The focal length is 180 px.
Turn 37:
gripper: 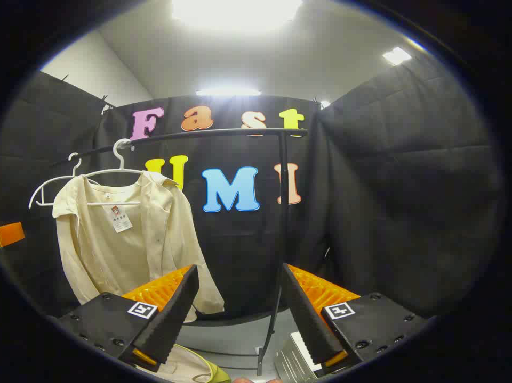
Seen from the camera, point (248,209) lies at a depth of 105 cm.
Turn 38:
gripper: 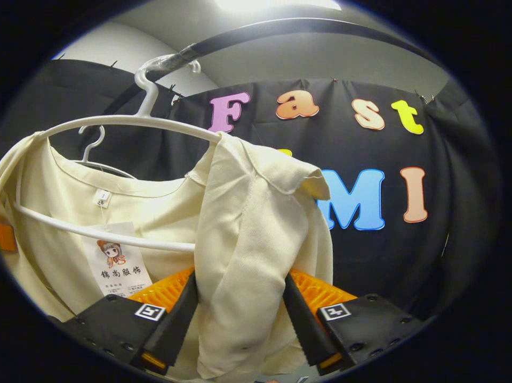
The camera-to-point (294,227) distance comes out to 12 cm.
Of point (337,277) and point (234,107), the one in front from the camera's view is point (337,277).
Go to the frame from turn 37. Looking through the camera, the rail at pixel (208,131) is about 36 cm away.
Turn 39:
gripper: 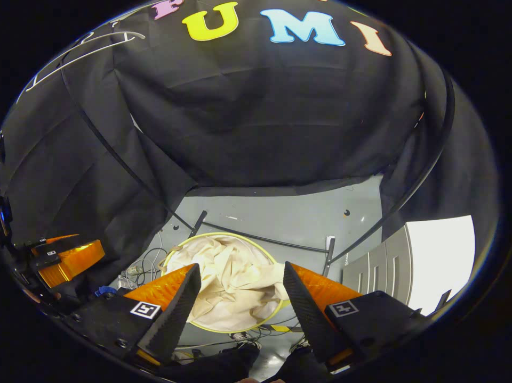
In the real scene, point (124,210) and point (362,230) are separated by 147 cm, point to point.
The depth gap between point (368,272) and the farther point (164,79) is 16 cm.
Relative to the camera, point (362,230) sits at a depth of 91 cm.
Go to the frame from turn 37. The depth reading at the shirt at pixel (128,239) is 36 cm.
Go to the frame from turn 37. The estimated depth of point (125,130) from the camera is 94 cm.
